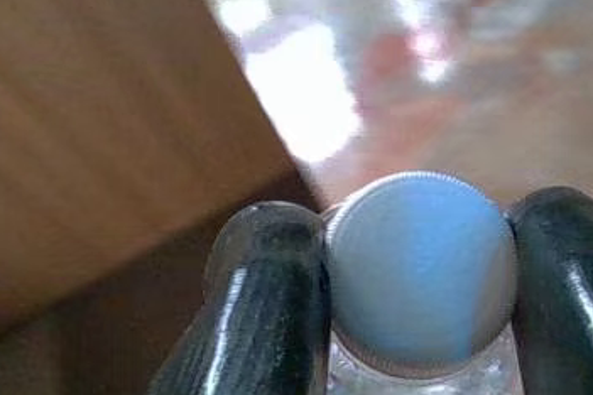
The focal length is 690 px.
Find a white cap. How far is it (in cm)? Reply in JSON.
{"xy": [421, 259], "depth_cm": 9.0}
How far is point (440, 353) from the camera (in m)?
0.088
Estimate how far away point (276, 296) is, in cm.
7.1
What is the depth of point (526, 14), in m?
0.404
